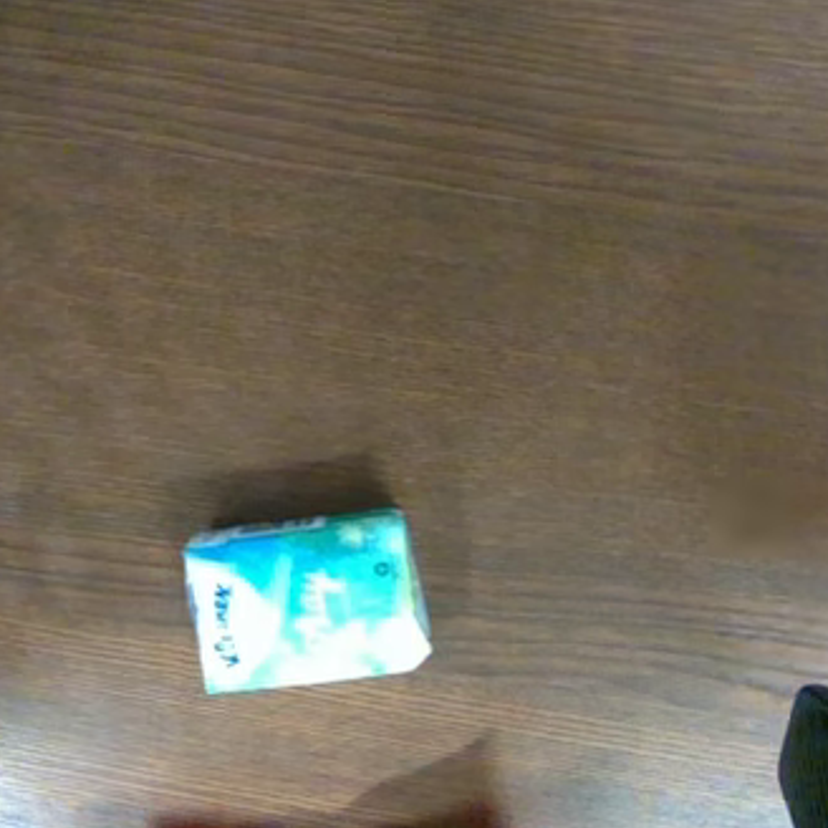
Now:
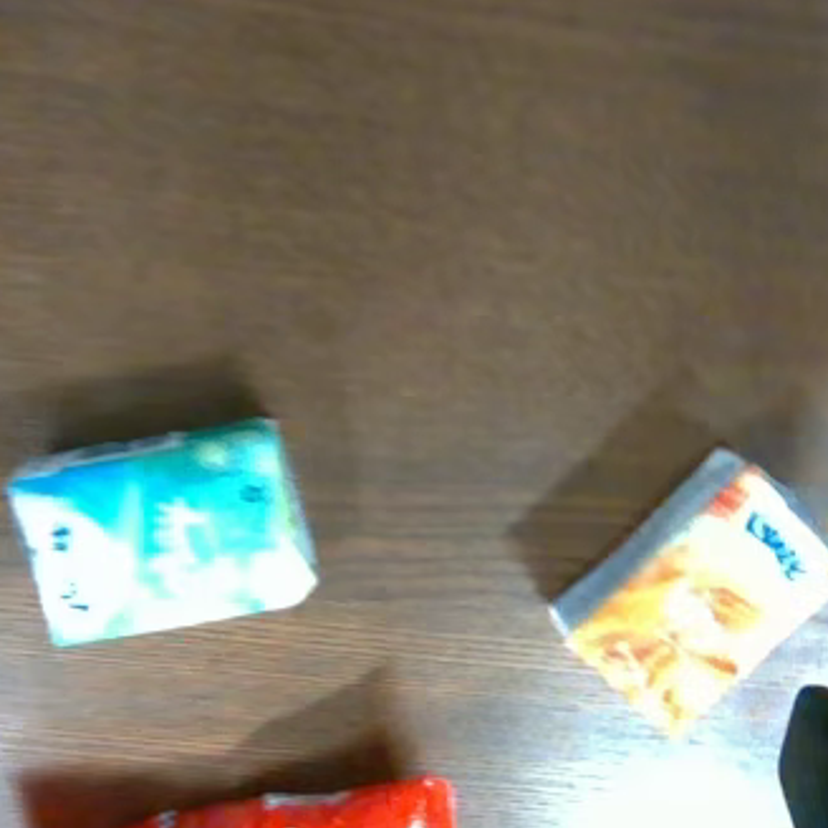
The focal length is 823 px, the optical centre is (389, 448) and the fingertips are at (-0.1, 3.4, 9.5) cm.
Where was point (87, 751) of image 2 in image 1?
[219, 799]
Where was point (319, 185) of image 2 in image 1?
[447, 319]
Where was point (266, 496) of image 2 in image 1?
[393, 571]
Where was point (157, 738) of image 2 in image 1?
[281, 791]
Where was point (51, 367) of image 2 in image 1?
[222, 459]
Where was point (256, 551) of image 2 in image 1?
[382, 618]
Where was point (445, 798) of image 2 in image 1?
out of view
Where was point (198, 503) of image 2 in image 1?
[337, 574]
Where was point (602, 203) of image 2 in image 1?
[683, 338]
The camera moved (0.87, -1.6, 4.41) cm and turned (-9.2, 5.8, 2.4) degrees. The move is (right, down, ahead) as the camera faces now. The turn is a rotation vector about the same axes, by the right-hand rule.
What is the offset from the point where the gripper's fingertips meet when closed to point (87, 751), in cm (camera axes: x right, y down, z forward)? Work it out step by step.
Match in image 1: (219, 799)
Lens distortion: small
Without the rotation = (219, 799) rotated by (9.2, -5.8, -2.4) degrees = (154, 666)
Parallax in y = 666 − 751 = -85 px
Pixels from centre = 666 − 448 = 218 px
Depth = (focal length × move down − pixels from centre × move ahead) ÷ parallax = (823 × (-1.6) − 218 × 4.41) ÷ (-85) = (-1316.8 − 961.38) ÷ (-85) = -2278.18 ÷ (-85) = 26.8 cm
Right of the camera = (x − centre x) × depth ÷ focal length = (87 − 389) × 26.8 ÷ 823 = -9.8 cm
Down from the camera = (y − centre y) × depth ÷ focal length = (751 − 448) × 26.8 ÷ 823 = 9.9 cm
From the fingertips = (right, down, depth) − fingertips = (-9.8, 9.9, 26.8) − (-0.1, 3.4, 9.5) = (-9.7, 6.5, 17.3) cm
Is that point where the fingertips would close? no
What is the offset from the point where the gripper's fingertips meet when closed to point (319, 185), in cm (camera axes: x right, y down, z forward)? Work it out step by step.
Match in image 1: (447, 319)
Lens distortion: small
Without the rotation = (447, 319) rotated by (9.2, -5.8, -2.4) degrees = (356, 178)
Parallax in x = 356 − 319 = 37 px
Pixels from centre = 356 − 389 = -33 px
Depth = (focal length × move right − pixels from centre × move ahead) ÷ parallax = (823 × 0.87 − (-33) × 4.41) ÷ 37 = (716.01 − (-145.53)) ÷ 37 = 861.54 ÷ 37 = 23.3 cm
Right of the camera = (x − centre x) × depth ÷ focal length = (319 − 389) × 23.3 ÷ 823 = -2.0 cm
Down from the camera = (y − centre y) × depth ÷ focal length = (185 − 448) × 23.3 ÷ 823 = -7.4 cm
From the fingertips = (right, down, depth) − fingertips = (-2.0, -7.4, 23.3) − (-0.1, 3.4, 9.5) = (-1.9, -10.8, 13.8) cm
Is that point where the fingertips would close? no
